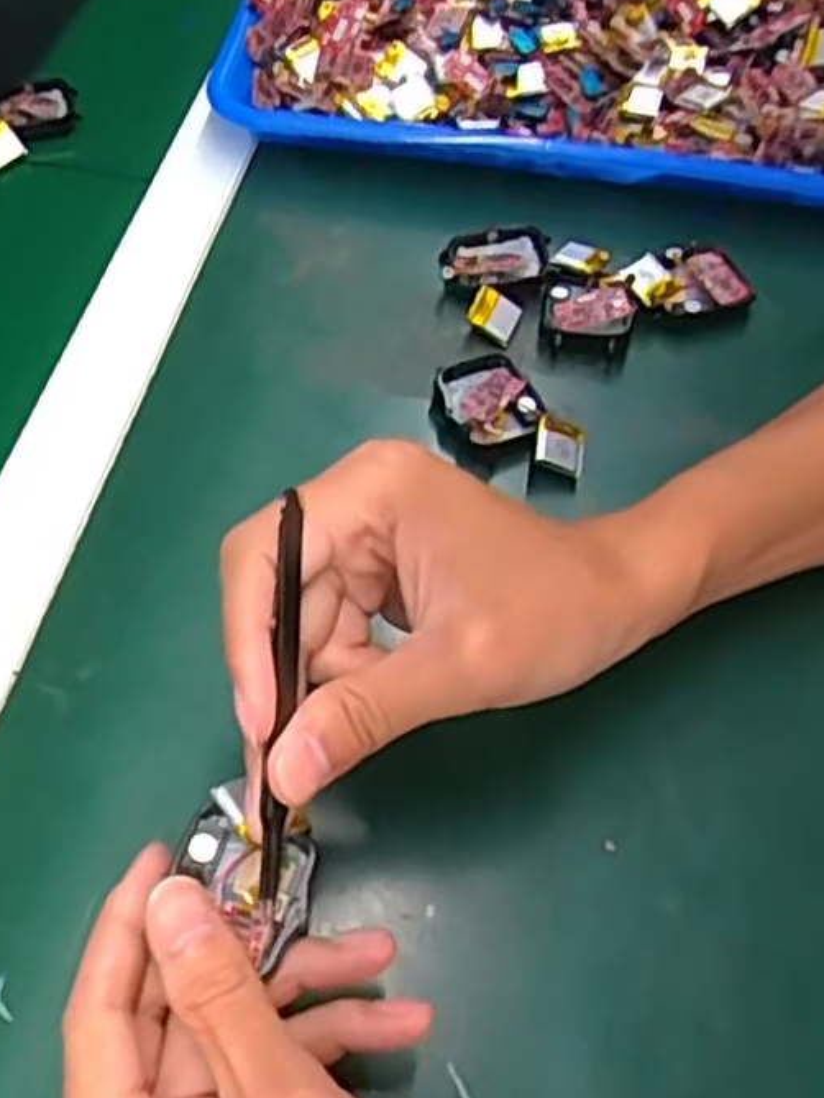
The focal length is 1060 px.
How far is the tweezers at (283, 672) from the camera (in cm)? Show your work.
Edges: (297, 491), (269, 904)
Real size across the view ≈ 10.9 cm
Apparent size = sqrt((297 - 269)^2 + (904 - 491)^2) = 414 px
Distance from the camera = focal length * real size / apparent size = 1060 * 10.9 / 414 = 27.9 cm
